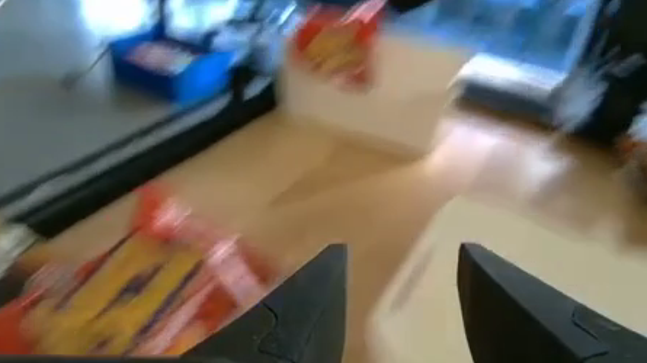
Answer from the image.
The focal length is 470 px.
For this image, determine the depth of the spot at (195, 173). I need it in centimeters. 43.5 centimeters.
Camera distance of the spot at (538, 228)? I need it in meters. 0.273 meters.
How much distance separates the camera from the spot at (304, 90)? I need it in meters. 0.513 meters.
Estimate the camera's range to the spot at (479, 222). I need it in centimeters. 28.8 centimeters.
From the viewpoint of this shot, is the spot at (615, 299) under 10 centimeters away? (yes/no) No.
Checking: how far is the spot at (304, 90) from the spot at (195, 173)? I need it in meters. 0.153 meters.
